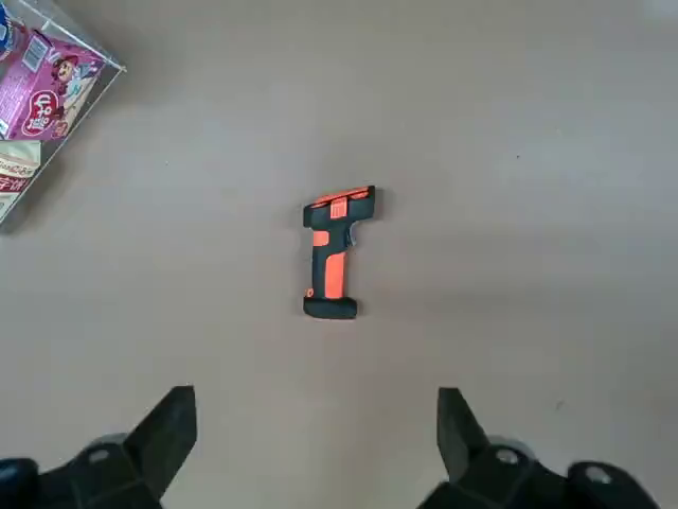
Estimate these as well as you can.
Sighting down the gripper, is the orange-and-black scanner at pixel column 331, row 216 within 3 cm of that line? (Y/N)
N
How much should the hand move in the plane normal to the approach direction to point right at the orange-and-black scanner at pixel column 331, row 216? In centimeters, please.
Go 1.2 cm to the left and 5.8 cm up.
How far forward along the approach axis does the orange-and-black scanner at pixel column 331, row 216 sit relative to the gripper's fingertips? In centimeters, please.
Around 41.4 cm to go.
